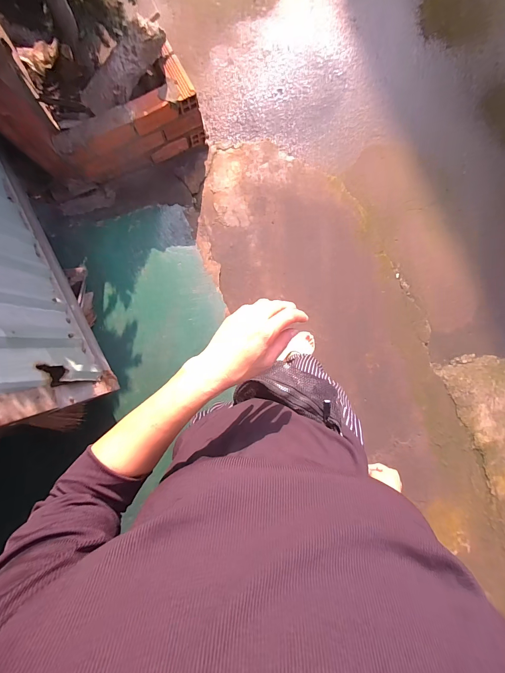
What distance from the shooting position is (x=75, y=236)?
133.7cm

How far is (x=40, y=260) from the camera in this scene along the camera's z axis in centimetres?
105.8

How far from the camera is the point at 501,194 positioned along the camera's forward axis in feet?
4.96

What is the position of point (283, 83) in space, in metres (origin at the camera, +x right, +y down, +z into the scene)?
(0.174, -1.413, 1.621)

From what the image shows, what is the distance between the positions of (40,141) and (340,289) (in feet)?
4.50

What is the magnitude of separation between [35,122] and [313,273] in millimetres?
1261

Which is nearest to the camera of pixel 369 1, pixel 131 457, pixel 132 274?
pixel 131 457

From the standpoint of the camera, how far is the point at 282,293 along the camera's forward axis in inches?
57.14

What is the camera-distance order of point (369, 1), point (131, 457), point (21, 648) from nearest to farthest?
point (21, 648)
point (131, 457)
point (369, 1)

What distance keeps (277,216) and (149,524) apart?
146.7 centimetres

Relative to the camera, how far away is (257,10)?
5.376 ft

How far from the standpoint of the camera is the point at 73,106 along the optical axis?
4.423 feet

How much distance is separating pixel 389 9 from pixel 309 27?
500 millimetres

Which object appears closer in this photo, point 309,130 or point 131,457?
point 131,457

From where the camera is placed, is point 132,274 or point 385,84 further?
point 385,84

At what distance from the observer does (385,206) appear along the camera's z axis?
1567 millimetres

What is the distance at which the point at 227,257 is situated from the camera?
1446mm

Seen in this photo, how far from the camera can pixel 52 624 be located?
0.15m

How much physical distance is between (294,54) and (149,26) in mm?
908

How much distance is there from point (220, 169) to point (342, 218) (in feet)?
2.21

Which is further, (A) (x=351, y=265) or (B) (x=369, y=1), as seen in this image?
(B) (x=369, y=1)

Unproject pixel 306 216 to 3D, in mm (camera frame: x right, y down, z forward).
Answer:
(269, -591, 1428)

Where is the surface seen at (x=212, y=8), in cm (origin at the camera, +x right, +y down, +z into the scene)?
(-22.2, -184.7, 164.4)
